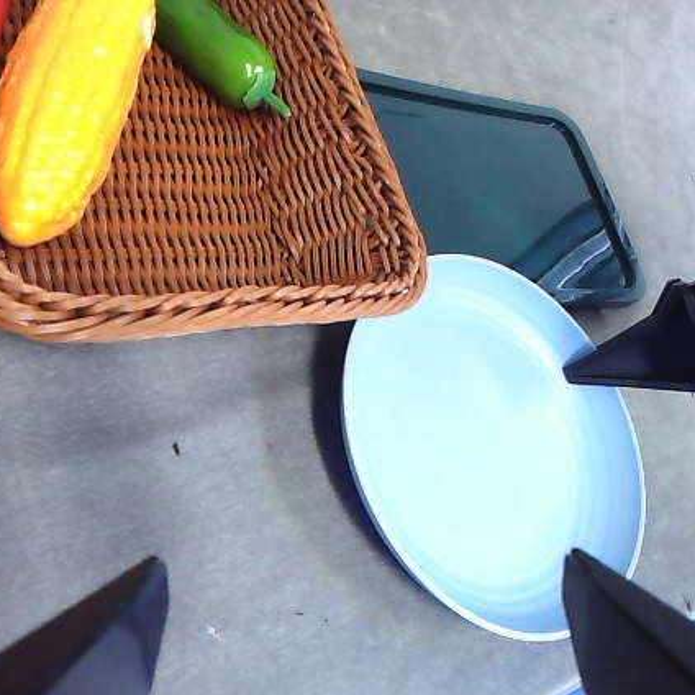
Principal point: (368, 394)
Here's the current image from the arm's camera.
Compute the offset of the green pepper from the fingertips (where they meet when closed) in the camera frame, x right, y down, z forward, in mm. (-68, -187, 222)
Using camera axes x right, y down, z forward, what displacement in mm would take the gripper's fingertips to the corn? (-112, -133, 146)
